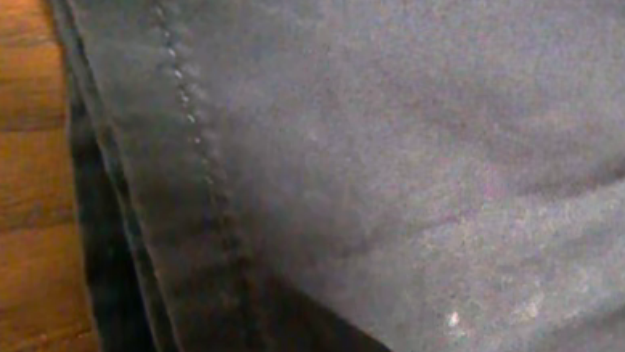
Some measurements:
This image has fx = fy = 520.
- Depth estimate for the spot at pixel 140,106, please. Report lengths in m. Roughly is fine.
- 0.09 m
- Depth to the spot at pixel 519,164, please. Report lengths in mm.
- 110 mm
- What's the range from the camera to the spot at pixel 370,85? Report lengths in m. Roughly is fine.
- 0.10 m
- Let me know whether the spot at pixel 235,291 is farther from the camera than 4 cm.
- Yes
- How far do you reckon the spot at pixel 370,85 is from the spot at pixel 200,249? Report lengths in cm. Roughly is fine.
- 4 cm
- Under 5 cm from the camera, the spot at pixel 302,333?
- No
